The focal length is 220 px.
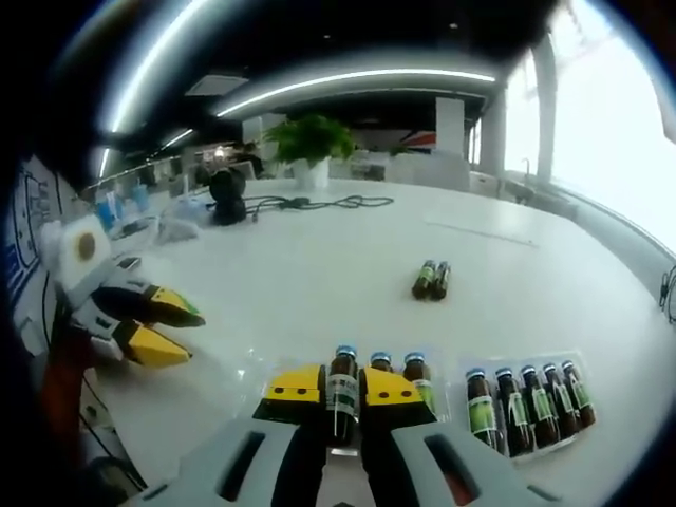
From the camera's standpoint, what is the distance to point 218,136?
4.26m

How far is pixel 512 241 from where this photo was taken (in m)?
0.39

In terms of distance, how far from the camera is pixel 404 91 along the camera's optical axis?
3.77 metres

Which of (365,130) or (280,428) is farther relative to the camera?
(365,130)

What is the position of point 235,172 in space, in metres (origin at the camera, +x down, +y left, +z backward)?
(-0.209, 0.276, -0.461)

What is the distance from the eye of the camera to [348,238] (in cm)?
38.7

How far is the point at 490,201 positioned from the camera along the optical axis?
78.4cm

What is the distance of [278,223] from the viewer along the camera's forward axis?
0.47m

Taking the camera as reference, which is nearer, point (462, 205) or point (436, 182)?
point (462, 205)

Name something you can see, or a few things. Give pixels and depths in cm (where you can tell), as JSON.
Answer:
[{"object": "brown medicine bottle", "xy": [341, 382], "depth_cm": 9.3}, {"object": "white desk", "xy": [317, 264], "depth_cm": 30.2}, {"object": "clear plastic box", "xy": [443, 405]}]

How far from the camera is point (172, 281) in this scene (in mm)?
254

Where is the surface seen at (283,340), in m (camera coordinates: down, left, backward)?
(0.071, 0.057, -0.179)

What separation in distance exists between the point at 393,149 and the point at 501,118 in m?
2.54

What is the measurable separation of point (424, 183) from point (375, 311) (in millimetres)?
1415

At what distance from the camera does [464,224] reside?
0.47 meters

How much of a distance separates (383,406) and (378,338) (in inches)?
4.55

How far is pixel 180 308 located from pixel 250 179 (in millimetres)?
3261

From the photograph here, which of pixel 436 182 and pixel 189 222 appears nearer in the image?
pixel 189 222
